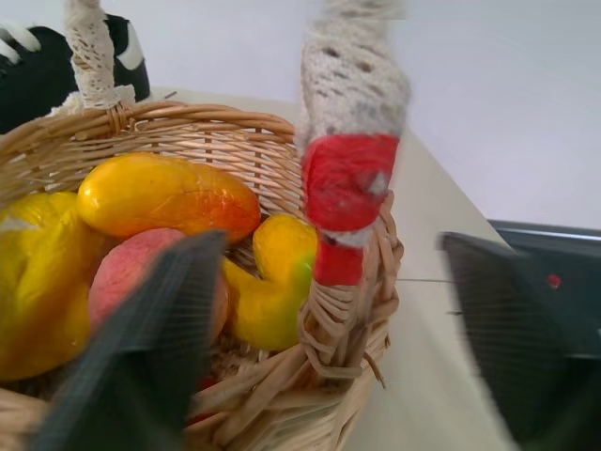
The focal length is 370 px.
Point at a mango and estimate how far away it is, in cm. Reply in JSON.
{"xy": [167, 194], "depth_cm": 19.0}
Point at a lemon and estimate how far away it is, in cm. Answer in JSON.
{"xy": [38, 283], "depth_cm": 16.1}
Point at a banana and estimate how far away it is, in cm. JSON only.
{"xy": [273, 283], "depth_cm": 19.0}
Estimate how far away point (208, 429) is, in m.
0.082
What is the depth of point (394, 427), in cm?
17.1
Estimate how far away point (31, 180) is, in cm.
20.0
